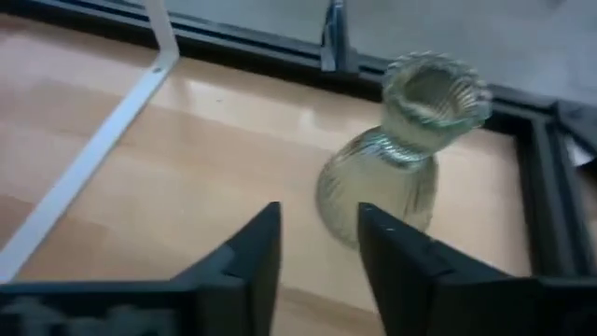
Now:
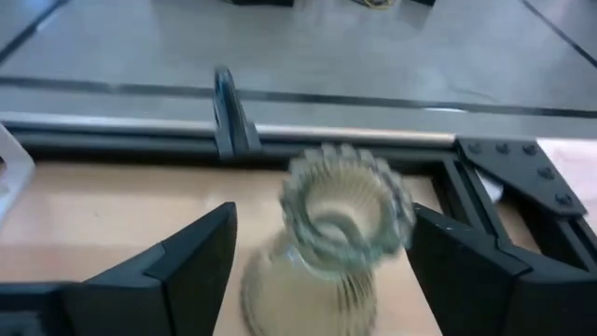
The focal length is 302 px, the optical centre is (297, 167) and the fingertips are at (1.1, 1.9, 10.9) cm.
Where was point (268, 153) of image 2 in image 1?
[363, 77]
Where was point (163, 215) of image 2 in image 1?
[269, 113]
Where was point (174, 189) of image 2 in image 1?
[280, 96]
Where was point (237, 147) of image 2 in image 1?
[339, 64]
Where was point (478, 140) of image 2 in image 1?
[582, 105]
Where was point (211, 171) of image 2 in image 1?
[311, 87]
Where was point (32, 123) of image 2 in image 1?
[180, 21]
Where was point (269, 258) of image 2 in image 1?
[347, 157]
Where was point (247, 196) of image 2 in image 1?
[338, 113]
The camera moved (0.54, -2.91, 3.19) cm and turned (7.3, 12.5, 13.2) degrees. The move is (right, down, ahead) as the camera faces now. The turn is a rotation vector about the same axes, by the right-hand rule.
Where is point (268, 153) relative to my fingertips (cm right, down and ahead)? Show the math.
Same point in image 1: (363, 77)
Lens distortion: small
Corrected for the turn = (363, 77) rotated by (-7.3, -12.5, -13.2) degrees = (279, 114)
Disparity in y = 114 - 153 = -39 px
Pixels from centre = 114 - 167 = -53 px
Depth = (focal length * move down - pixels from centre * move ahead) / disparity = (302 * (-2.91) - (-53) * 3.19) / (-39) = (-878.82 - (-169.07)) / (-39) = -709.75 / (-39) = 18.2 cm
Right of the camera = (x - centre x) * depth / focal length = (268 - 297) * 18.2 / 302 = -1.7 cm
Down from the camera = (y - centre y) * depth / focal length = (153 - 167) * 18.2 / 302 = -0.8 cm
Offset = (right, down, depth) - fingertips = (-1.7, -0.8, 18.2) - (1.1, 1.9, 10.9) = (-2.8, -2.7, 7.3) cm
Between the fingers? no
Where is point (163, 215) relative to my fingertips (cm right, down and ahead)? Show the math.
Same point in image 1: (269, 113)
Lens distortion: small
Corrected for the turn = (269, 113) rotated by (-7.3, -12.5, -13.2) degrees = (194, 166)
Disparity in y = 166 - 215 = -49 px
Pixels from centre = 166 - 167 = -1 px
Depth = (focal length * move down - pixels from centre * move ahead) / disparity = (302 * (-2.91) - (-1) * 3.19) / (-49) = (-878.82 - (-3.19)) / (-49) = -875.63 / (-49) = 17.9 cm
Right of the camera = (x - centre x) * depth / focal length = (163 - 297) * 17.9 / 302 = -7.9 cm
Down from the camera = (y - centre y) * depth / focal length = (215 - 167) * 17.9 / 302 = 2.8 cm
Offset = (right, down, depth) - fingertips = (-7.9, 2.8, 17.9) - (1.1, 1.9, 10.9) = (-9.0, 0.9, 7.0) cm
Between the fingers? no
